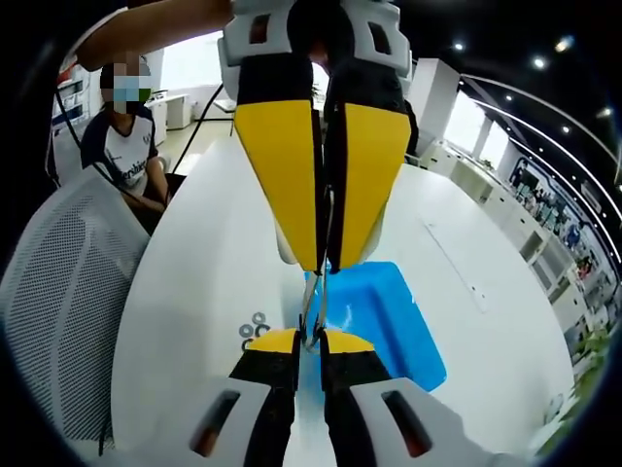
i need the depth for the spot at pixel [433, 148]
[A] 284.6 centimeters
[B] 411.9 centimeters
[A]
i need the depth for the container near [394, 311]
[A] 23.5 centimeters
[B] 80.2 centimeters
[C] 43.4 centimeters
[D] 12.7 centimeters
[A]
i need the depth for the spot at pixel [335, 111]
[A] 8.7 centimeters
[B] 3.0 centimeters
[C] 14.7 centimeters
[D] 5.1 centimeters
[D]
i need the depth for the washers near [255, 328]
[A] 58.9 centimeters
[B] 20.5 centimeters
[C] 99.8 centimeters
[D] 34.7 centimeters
[B]
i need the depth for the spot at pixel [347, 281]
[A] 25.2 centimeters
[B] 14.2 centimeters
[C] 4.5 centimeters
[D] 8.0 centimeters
[A]
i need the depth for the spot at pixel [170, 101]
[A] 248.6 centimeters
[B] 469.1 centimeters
[A]
